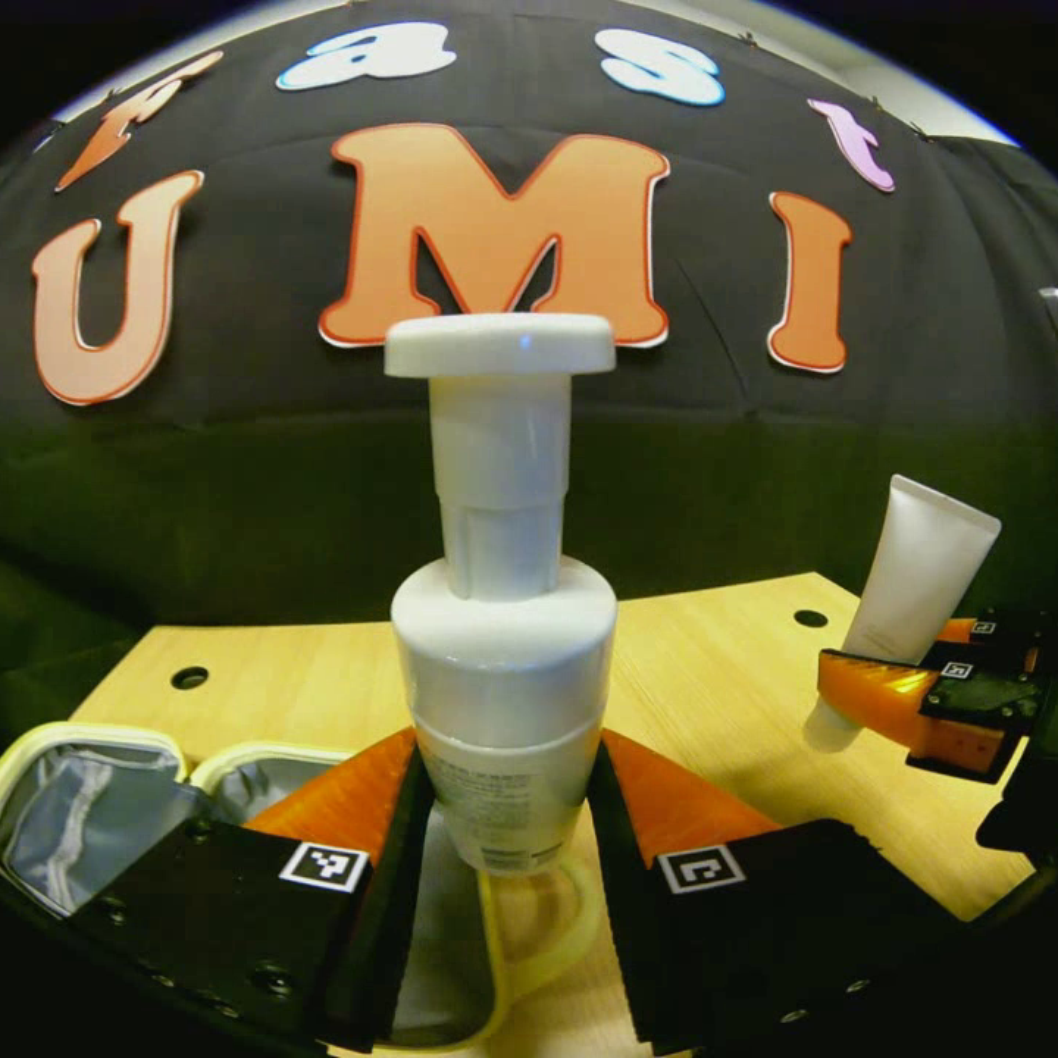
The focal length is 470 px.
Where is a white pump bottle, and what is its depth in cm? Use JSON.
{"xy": [503, 647], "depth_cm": 8.2}
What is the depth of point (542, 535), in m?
0.086
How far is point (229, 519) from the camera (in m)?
0.518
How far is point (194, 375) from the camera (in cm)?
41.7
